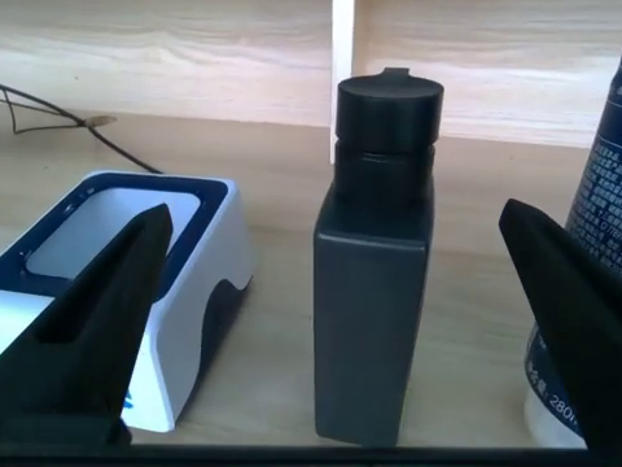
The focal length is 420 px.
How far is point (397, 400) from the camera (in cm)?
14.9
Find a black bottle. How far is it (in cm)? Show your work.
Location: (375, 226)
Endpoints: (313, 248), (426, 263)
Size in the image = sqrt((426 - 313)^2 + (263 - 248)^2) = 114 px
Actual size: about 3.2 cm
Distance = focal length * actual size / size in the image = 420 * 3.2 / 114 = 11.8 cm
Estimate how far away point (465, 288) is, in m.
0.232
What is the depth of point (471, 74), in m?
0.392
